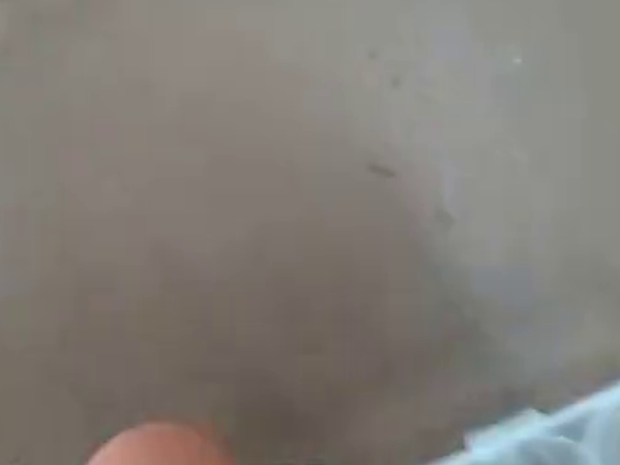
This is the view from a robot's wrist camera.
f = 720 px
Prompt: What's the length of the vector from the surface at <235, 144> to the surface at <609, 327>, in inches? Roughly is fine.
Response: 7 inches

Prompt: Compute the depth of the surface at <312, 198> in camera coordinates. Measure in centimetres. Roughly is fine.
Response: 32 centimetres

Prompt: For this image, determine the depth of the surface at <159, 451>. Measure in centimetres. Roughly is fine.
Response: 12 centimetres

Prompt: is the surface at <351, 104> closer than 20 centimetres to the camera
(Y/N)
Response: N

